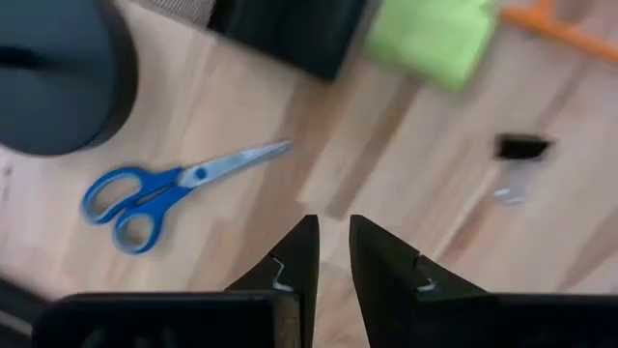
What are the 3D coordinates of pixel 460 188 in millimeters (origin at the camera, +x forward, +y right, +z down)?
(254, 121, 9)

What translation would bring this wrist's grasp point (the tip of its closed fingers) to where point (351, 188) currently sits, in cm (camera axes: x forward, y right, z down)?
(15.2, 2.3, -0.9)

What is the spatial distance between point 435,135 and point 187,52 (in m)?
0.206

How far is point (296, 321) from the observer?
1.95 inches

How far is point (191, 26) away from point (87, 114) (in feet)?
0.343

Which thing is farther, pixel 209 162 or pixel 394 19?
pixel 209 162

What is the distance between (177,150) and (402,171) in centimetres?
19.0

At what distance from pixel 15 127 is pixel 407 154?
313 mm

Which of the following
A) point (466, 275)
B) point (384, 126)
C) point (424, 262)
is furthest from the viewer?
point (466, 275)

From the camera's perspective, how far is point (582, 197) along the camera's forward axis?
24.6 cm

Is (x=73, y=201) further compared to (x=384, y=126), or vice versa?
(x=73, y=201)

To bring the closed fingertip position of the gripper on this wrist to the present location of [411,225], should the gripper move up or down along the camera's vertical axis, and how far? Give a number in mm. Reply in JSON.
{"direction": "down", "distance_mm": 23}

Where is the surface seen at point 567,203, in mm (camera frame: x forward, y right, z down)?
(249, 206, 22)

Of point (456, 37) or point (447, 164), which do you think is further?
point (447, 164)

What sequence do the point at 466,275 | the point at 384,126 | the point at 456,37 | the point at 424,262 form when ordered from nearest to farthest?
the point at 424,262 → the point at 456,37 → the point at 384,126 → the point at 466,275

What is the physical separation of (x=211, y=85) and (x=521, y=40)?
0.235m

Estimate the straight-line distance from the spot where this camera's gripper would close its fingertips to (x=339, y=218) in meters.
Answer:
0.162

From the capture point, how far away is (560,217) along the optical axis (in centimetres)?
25.2

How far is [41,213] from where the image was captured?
0.294 meters

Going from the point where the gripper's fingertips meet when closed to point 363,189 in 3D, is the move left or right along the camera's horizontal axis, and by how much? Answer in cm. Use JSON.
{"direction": "right", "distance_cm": 3.4}

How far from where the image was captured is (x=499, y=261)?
0.873ft

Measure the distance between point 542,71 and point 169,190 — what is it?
0.312 metres

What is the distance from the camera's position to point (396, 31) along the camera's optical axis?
8.54 inches

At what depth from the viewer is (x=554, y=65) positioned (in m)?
0.225

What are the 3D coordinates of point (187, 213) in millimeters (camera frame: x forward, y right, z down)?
(281, -111, 33)

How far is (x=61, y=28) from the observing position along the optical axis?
0.222 m

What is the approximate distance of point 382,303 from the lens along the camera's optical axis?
7.2cm
